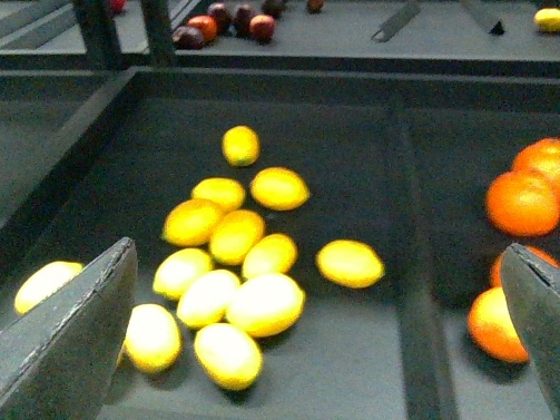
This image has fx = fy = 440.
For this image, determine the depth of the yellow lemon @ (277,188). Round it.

It's 68 centimetres away.

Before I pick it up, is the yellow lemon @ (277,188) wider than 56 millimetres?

Yes.

